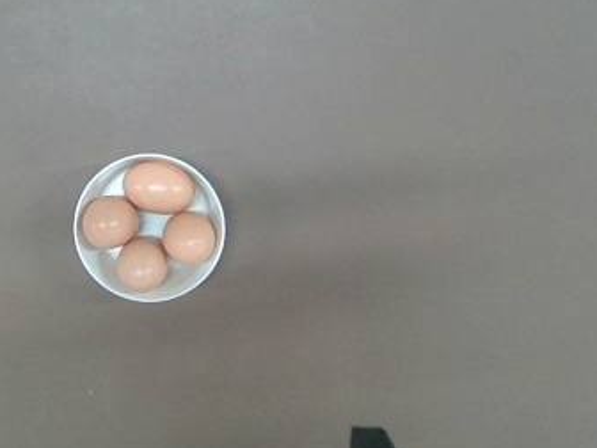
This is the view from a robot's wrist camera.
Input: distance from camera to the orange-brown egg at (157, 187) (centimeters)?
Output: It's roughly 54 centimeters from the lens.
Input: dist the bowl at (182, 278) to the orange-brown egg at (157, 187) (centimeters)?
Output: About 8 centimeters apart.
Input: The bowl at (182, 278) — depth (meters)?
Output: Approximately 0.56 meters.
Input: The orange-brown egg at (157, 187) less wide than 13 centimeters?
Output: Yes
